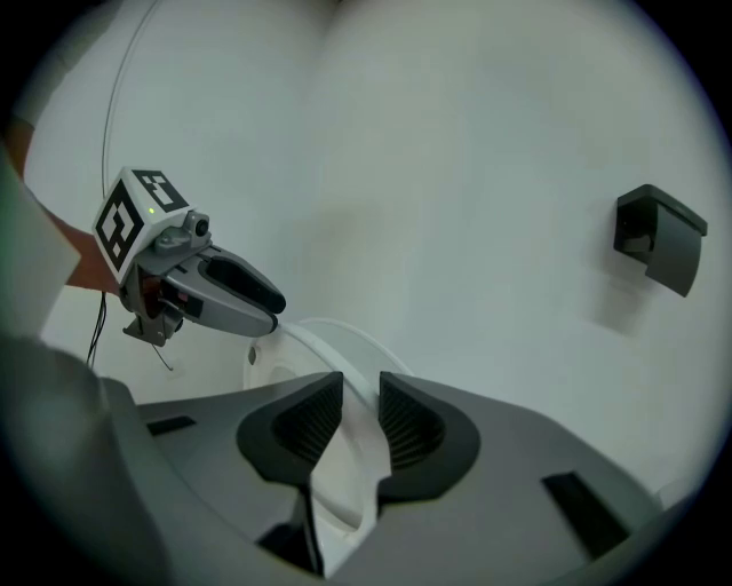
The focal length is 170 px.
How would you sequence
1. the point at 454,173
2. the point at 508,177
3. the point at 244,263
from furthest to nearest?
the point at 454,173, the point at 508,177, the point at 244,263

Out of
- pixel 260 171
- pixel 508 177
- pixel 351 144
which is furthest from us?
pixel 260 171

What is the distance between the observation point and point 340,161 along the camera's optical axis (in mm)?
470

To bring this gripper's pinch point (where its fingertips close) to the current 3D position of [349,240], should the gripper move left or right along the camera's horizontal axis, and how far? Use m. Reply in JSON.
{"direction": "left", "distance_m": 0.035}

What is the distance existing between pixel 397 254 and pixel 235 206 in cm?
63.2

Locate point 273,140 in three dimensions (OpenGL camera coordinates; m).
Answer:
(-0.378, 0.632, -0.535)

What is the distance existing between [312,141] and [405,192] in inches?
18.78

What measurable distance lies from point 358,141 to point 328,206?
0.222 metres

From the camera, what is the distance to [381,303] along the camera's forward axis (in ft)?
1.469

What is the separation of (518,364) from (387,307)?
13.06 inches

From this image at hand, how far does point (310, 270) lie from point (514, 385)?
64.3 cm

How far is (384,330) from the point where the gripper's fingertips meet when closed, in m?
0.352

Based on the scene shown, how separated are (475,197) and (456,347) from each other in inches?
12.78

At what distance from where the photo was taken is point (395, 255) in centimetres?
41.6

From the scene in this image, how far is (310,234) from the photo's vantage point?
0.549m

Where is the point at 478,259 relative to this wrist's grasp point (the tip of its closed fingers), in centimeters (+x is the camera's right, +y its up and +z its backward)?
(23.4, 11.7, -19.8)

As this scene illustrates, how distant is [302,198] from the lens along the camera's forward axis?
55.8 cm

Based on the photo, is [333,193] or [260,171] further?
[260,171]

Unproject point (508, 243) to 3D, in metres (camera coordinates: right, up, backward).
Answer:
(0.270, 0.090, -0.263)

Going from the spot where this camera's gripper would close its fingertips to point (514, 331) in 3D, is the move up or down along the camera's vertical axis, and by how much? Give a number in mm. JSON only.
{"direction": "down", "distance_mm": 27}

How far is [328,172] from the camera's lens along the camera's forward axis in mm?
497

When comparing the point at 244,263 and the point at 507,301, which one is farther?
the point at 507,301

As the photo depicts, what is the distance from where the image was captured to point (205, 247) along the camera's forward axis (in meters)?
0.146

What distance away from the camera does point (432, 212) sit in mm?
345

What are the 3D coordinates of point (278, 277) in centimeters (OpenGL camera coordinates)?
(-32.9, 5.3, -62.2)

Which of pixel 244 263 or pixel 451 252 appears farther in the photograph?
pixel 451 252

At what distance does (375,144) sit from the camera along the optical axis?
0.393 m
